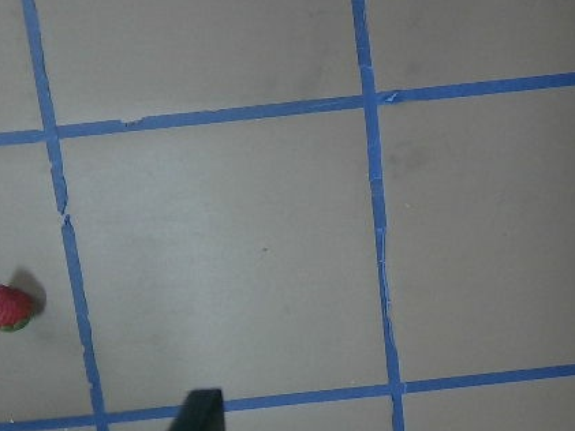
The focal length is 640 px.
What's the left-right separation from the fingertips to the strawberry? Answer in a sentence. The arm's lateral step to align the jaws with the strawberry is 0.283 meters to the left.
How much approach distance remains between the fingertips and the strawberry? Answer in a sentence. In the gripper's forward direction, the gap from the tips to the strawberry measures 0.307 meters.
